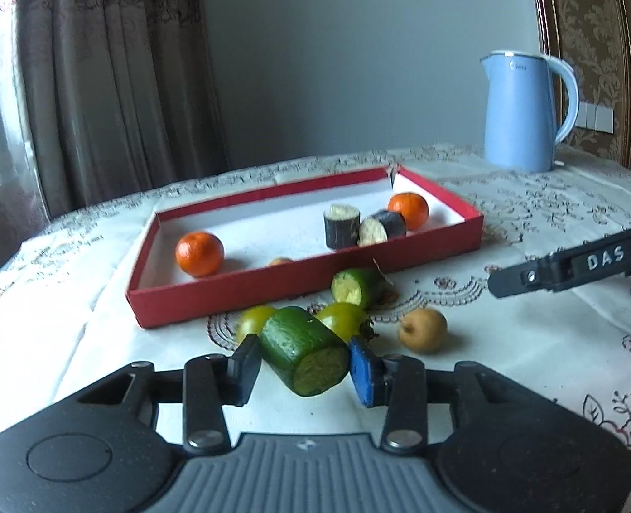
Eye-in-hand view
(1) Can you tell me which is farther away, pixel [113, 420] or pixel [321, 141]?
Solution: Pixel [321, 141].
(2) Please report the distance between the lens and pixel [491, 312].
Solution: 8.7 in.
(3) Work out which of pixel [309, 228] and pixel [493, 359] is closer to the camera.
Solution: Pixel [493, 359].
